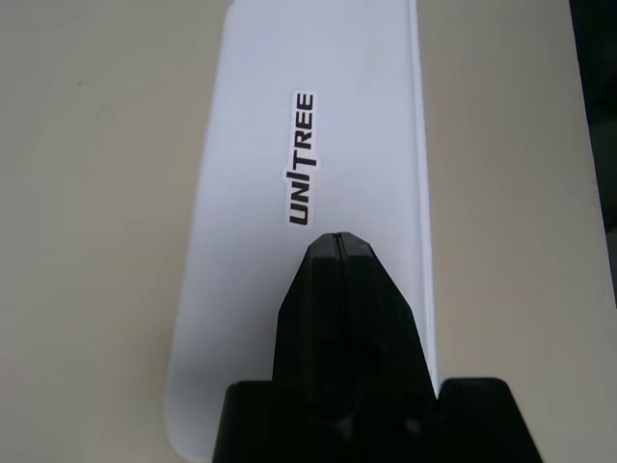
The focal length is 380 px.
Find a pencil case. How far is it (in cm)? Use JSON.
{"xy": [318, 116], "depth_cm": 16.4}
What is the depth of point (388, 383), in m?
0.064
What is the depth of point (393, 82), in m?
0.172
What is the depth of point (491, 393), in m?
0.062
